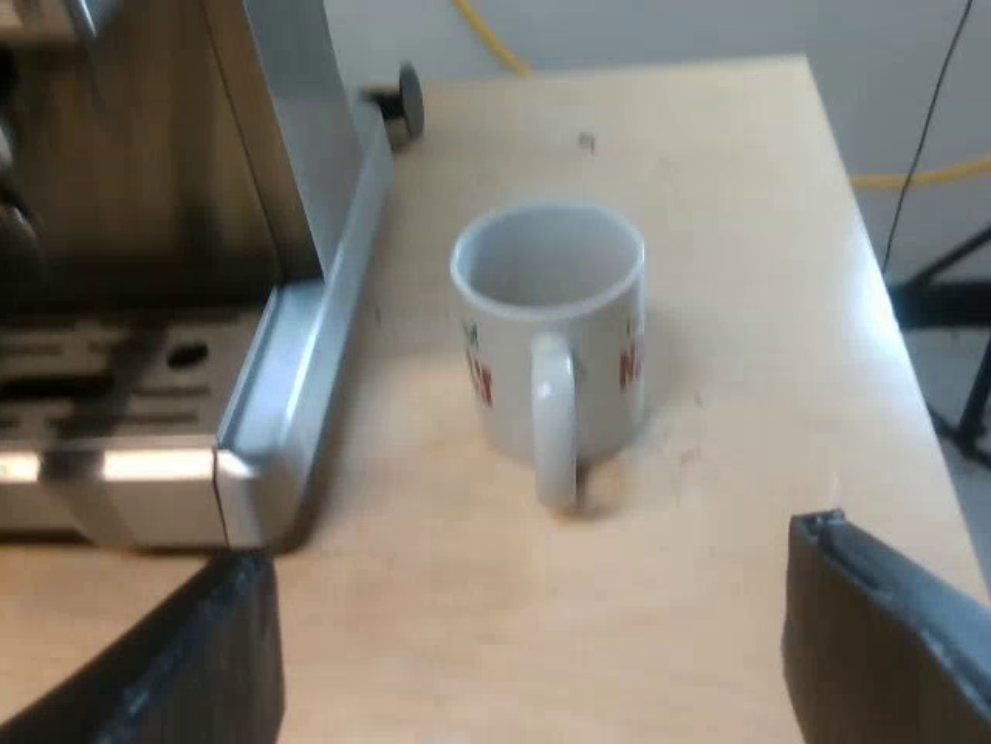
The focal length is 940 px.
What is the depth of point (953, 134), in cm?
116.0
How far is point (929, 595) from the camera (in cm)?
8.8
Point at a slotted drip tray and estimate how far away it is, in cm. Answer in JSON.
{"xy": [143, 378], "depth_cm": 41.5}
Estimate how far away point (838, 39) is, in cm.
109.7
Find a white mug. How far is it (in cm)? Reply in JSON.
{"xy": [548, 272], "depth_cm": 44.2}
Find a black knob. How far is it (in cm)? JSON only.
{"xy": [400, 101], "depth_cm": 63.5}
